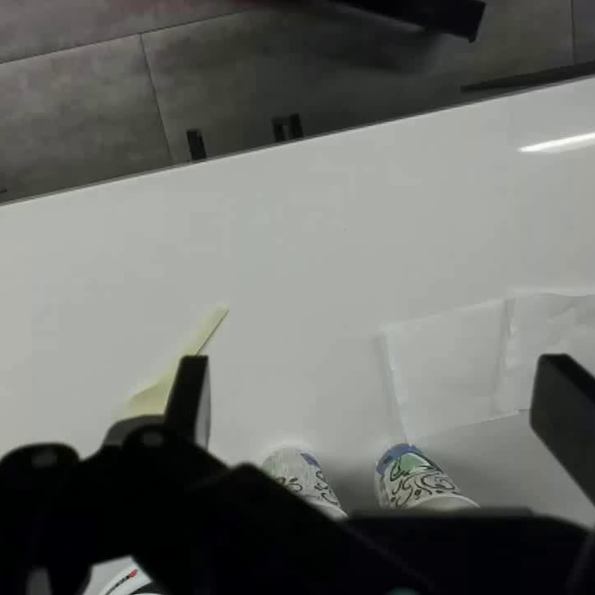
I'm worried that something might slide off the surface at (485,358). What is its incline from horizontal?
1 deg
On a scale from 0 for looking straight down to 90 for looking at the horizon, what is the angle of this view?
18 deg
